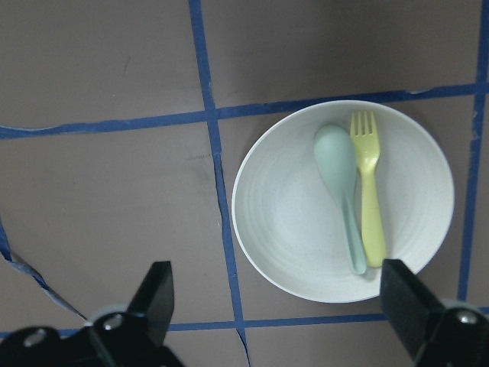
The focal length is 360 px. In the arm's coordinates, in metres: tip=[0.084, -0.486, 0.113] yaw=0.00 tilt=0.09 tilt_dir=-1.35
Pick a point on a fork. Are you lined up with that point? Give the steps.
Fork: pixel (364, 134)
Spot straight below the gripper: (263, 169)
Error right in the image: about 0.086 m
Error up in the image: about 0.032 m
Image right, in the arm's axes = (cos(yaw), sin(yaw)) = (cos(0.00), sin(0.00)) = (1.000, 0.000)
Image up, in the arm's axes = (-sin(yaw), cos(yaw)) = (0.000, 1.000)
Move = error right * image right + error up * image up = 0.086 * (1.000, 0.000) + 0.032 * (0.000, 1.000) = (0.086, 0.032) m
Goal = tip + move = (0.084, -0.486) + (0.086, 0.032) = (0.170, -0.454) m
Length of the move = sqrt(0.086^2 + 0.032^2) = 0.092 m
Lined up (within 0.02 m)? 0.092 >= 0.02, so no
